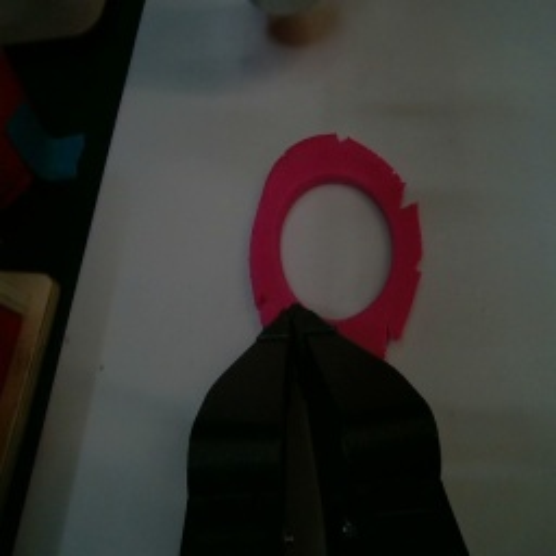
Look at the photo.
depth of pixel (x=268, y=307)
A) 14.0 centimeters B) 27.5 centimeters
A)
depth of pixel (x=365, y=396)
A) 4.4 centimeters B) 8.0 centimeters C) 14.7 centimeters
B)
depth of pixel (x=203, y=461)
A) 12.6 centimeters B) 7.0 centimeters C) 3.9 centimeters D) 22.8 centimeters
B)
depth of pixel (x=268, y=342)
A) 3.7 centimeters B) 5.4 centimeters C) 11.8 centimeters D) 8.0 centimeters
C)
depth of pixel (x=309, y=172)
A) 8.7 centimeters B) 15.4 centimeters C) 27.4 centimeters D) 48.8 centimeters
B)
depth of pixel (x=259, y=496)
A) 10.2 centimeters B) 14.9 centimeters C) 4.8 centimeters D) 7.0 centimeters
D)
